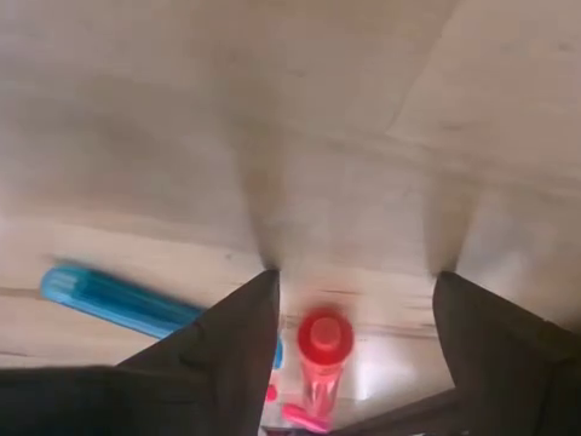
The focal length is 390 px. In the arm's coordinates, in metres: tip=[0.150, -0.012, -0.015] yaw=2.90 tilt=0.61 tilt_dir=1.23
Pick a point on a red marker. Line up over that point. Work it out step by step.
Red marker: pixel (323, 362)
Where the gripper would land: (360, 287)
Error right in the picture ≈ -0.009 m
Error up in the picture ≈ -0.025 m
Picture right, in the arm's axes = (cos(yaw), sin(yaw)) = (cos(2.90), sin(2.90)) = (-0.971, 0.239)
Picture up, in the arm's axes = (-sin(yaw), cos(yaw)) = (-0.239, -0.971)
Move = error right × picture right + error up × picture up = -0.009 × (-0.971, 0.239) + (-0.025) × (-0.239, -0.971) = (0.015, 0.022) m
New position = tip + move = (0.150, -0.012) + (0.015, 0.022) = (0.165, 0.010) m
Length of the move = √(0.015² + 0.022²) = 0.027 m
Already lined up (within 0.02 m)? 0.027 ≥ 0.02, so no
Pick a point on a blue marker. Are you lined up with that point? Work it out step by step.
Blue marker: pixel (120, 300)
Where the gripper would land: (360, 287)
Error right in the picture ≈ -0.069 m
Error up in the picture ≈ -0.006 m
Picture right, in the arm's axes = (cos(yaw), sin(yaw)) = (cos(2.90), sin(2.90)) = (-0.971, 0.239)
Picture up, in the arm's axes = (-sin(yaw), cos(yaw)) = (-0.239, -0.971)
Move = error right × picture right + error up × picture up = -0.069 × (-0.971, 0.239) + (-0.006) × (-0.239, -0.971) = (0.068, -0.011) m
New position = tip + move = (0.150, -0.012) + (0.068, -0.011) = (0.218, -0.023) m
Length of the move = √(0.068² + (-0.011)²) = 0.069 m
Lined up (within 0.02 m)? 0.069 ≥ 0.02, so no
